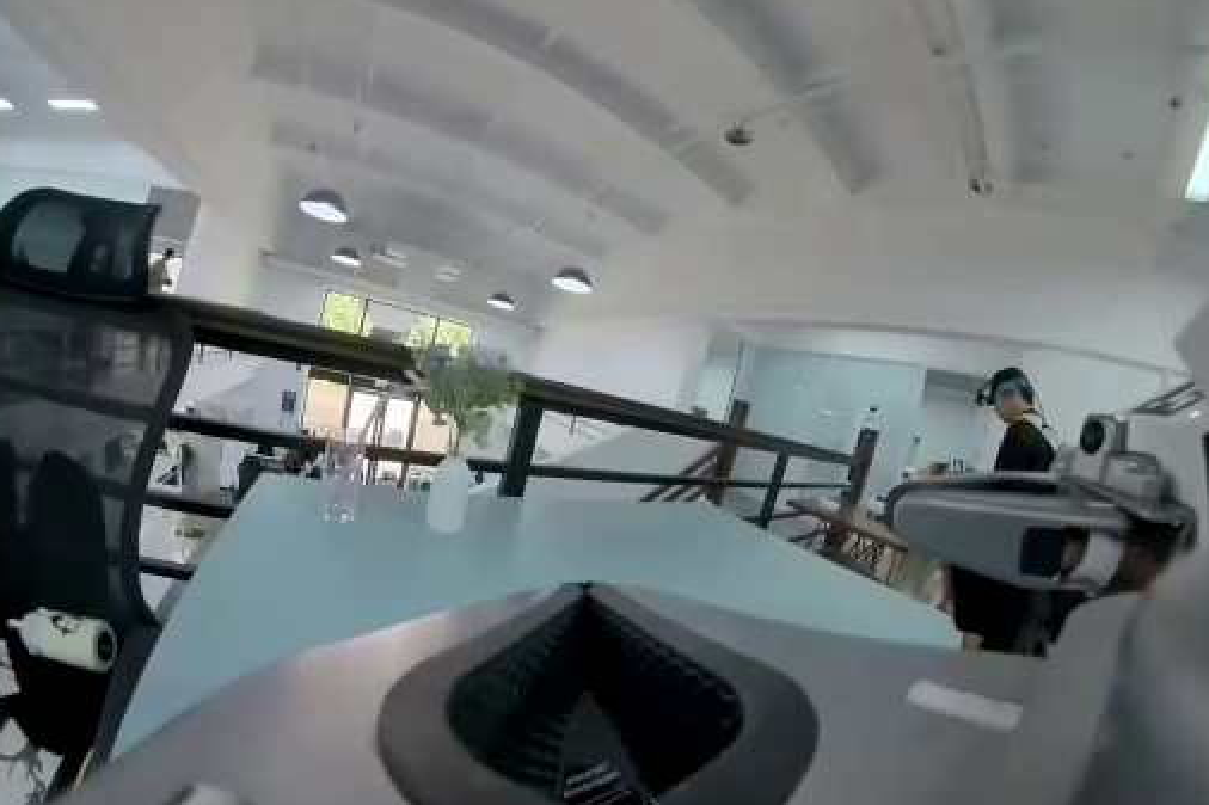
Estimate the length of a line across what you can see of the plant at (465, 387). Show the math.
Physical size: about 13.9 cm
Edges: (431, 407), (506, 364)
Size in the image = sqrt((506 - 431)^2 + (407 - 364)^2) = 86 px
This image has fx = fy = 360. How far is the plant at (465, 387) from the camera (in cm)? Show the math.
Distance = focal length * physical size / size in the image = 360 * 13.9 / 86 = 58.2 cm
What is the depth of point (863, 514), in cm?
154.9
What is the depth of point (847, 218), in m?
2.855
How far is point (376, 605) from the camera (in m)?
0.322
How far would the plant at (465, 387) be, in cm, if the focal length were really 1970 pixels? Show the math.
Distance = focal length * physical size / size in the image = 1970 * 13.9 / 86 = 318.4 cm
